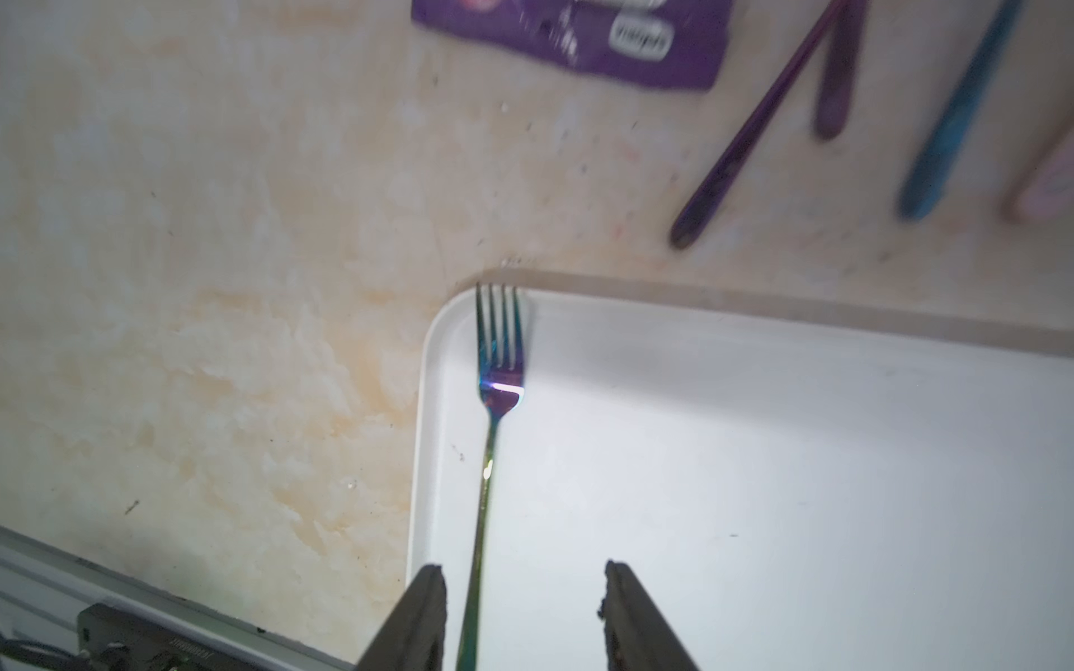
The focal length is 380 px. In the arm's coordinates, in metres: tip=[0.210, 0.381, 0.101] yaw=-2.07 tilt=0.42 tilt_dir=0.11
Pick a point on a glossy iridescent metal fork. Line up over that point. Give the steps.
Glossy iridescent metal fork: pixel (499, 360)
Going straight down, the gripper lands at: (577, 439)
Error right in the picture ~ -0.036 m
Error up in the picture ~ 0.034 m
Picture right, in the arm's axes = (cos(yaw), sin(yaw)) = (cos(-2.07), sin(-2.07)) = (-0.479, -0.878)
Picture up, in the arm's axes = (-sin(yaw), cos(yaw)) = (0.878, -0.479)
Move = error right * picture right + error up * picture up = -0.036 * (-0.479, -0.878) + 0.034 * (0.878, -0.479) = (0.047, 0.015) m
Target = tip + move = (0.210, 0.381) + (0.047, 0.015) = (0.257, 0.396) m
Length of the move = sqrt(0.047**2 + 0.015**2) = 0.049 m
Already lined up (within 0.02 m)? 0.049 >= 0.02, so no
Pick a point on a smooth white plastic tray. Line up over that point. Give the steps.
Smooth white plastic tray: pixel (755, 464)
Going straight down, the gripper lands at: (577, 439)
Error right in the picture ~ 0.075 m
Error up in the picture ~ -0.004 m
Picture right, in the arm's axes = (cos(yaw), sin(yaw)) = (cos(-2.07), sin(-2.07)) = (-0.479, -0.878)
Picture up, in the arm's axes = (-sin(yaw), cos(yaw)) = (0.878, -0.479)
Move = error right * picture right + error up * picture up = 0.075 * (-0.479, -0.878) + (-0.004) * (0.878, -0.479) = (-0.039, -0.064) m
Target = tip + move = (0.210, 0.381) + (-0.039, -0.064) = (0.171, 0.317) m
Length of the move = sqrt((-0.039)**2 + (-0.064)**2) = 0.075 m
Already lined up (within 0.02 m)? 0.075 >= 0.02, so no
